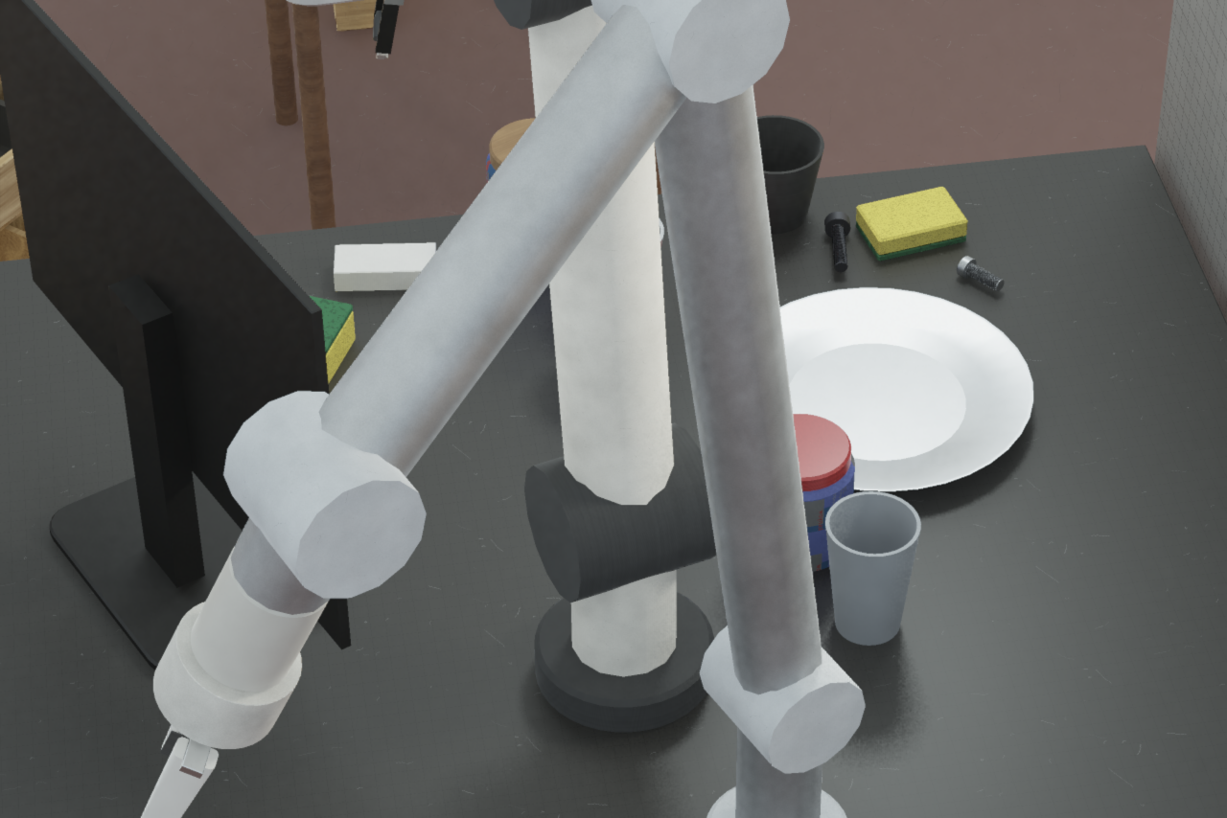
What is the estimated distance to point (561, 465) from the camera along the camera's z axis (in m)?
2.453

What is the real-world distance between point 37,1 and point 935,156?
1.199m

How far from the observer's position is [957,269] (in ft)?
9.674

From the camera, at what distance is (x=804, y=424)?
8.712 feet

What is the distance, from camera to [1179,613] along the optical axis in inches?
103.89

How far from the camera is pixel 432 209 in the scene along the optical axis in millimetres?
4056

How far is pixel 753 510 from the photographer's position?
216.1cm

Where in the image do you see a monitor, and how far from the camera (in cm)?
(150,326), 248.6 cm

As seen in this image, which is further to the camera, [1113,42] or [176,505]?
[1113,42]

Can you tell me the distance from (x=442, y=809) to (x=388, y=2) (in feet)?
2.116

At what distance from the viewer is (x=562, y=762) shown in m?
2.526

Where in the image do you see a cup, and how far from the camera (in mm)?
(870,563), 2544 mm

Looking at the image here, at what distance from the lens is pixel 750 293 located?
203.2 centimetres

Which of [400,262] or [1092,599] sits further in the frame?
[400,262]

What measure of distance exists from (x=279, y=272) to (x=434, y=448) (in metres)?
0.540

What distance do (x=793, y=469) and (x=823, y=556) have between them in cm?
51.2

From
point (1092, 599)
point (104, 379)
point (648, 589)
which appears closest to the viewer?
point (648, 589)

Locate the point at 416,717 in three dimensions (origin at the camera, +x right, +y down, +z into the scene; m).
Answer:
(-0.150, 0.235, 2.562)

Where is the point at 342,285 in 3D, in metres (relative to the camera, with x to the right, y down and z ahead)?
(-0.237, -0.108, 2.946)
